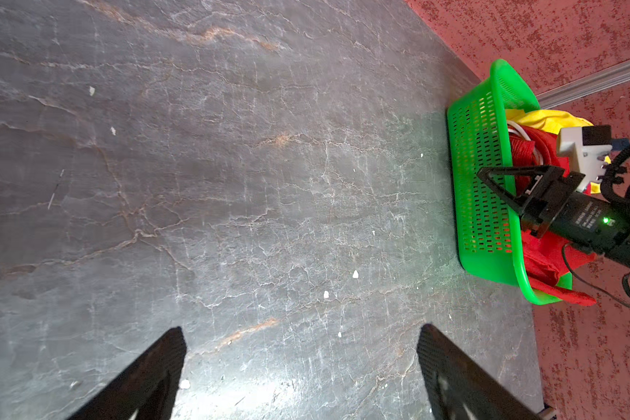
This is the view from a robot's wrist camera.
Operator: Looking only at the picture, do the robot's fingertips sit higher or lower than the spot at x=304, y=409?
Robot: Higher.
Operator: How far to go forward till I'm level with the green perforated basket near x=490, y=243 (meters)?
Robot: 0.240 m.
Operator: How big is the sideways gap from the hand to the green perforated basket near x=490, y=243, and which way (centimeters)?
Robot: Right 29.0 cm.
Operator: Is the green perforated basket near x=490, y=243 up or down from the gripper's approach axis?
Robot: Down.
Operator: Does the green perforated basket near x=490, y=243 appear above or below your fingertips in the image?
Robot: Above.
